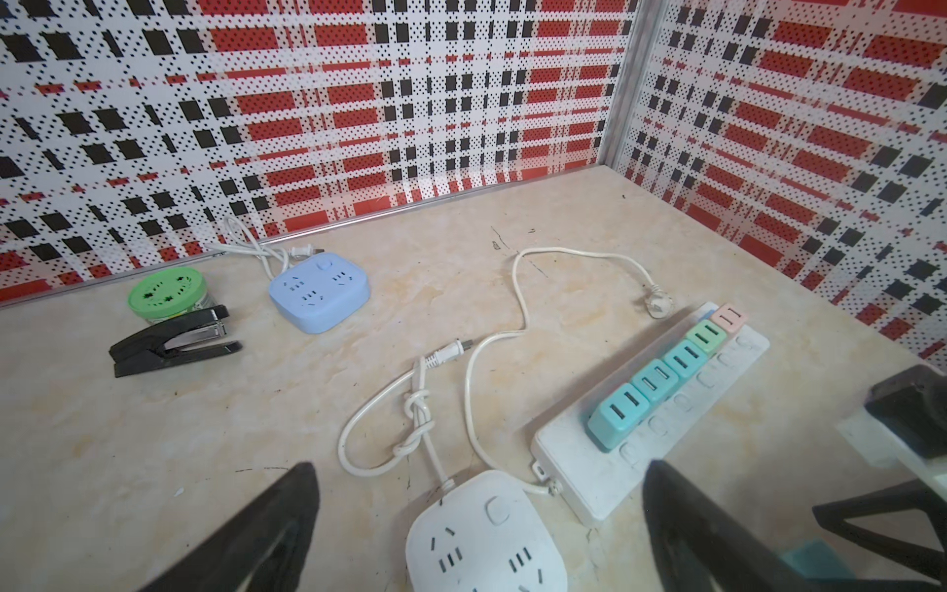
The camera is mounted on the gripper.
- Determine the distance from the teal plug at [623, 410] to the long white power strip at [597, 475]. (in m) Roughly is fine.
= 0.06
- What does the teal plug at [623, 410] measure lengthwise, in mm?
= 52
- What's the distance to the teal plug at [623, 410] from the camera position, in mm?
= 267
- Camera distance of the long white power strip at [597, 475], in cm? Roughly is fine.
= 28
